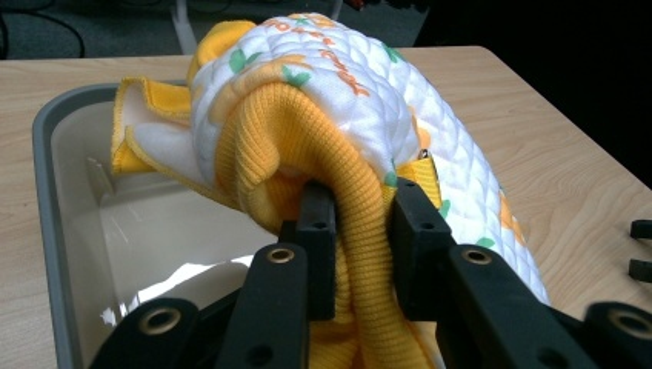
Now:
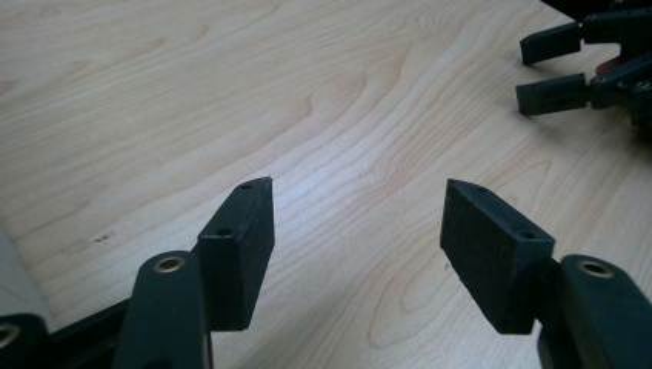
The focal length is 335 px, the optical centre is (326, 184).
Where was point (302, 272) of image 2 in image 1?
hidden
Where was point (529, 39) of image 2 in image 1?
[640, 222]
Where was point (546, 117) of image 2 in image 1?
[647, 284]
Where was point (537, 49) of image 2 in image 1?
[644, 230]
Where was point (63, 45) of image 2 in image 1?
hidden
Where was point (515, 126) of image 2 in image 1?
[626, 285]
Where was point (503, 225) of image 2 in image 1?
on the gripper
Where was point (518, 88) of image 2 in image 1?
[632, 261]
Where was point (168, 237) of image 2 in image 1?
hidden
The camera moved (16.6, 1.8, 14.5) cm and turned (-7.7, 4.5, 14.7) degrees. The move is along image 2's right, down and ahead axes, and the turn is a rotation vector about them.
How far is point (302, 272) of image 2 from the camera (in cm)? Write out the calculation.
In image 1: hidden, so can't triangulate
Depth ≈ 15.1 cm
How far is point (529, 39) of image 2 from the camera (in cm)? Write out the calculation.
In image 1: (640, 222)
Lens distortion: small
With the camera's turn undone = (640, 222) rotated by (7.7, -4.5, -14.7) degrees = (591, 103)
Parallax in y = 103 - 39 = 64 px
Pixels from centre = 103 - 184 = -81 px
Depth = (focal length · move down - pixels from centre · move ahead) / parallax = (335 · 1.8 - (-81) · 14.5) / 64 = (603 - (-1174.5)) / 64 = 1777.5 / 64 = 27.8 cm
